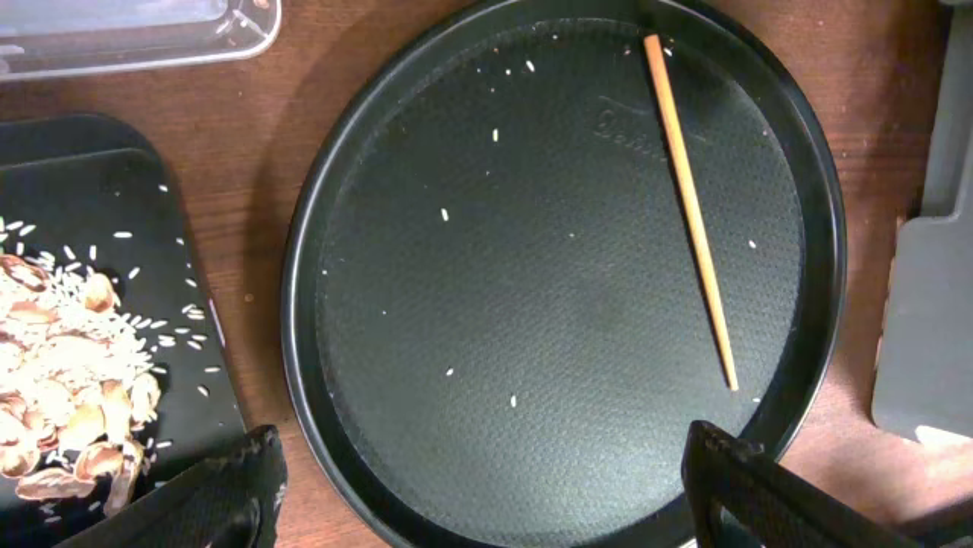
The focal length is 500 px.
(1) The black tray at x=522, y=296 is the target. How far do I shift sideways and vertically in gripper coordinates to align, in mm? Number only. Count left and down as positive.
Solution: [-21, 67]
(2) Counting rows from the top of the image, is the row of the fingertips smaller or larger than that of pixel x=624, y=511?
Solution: smaller
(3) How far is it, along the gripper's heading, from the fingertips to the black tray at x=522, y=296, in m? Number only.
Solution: 0.186
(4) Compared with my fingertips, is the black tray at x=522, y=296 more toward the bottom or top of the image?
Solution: top
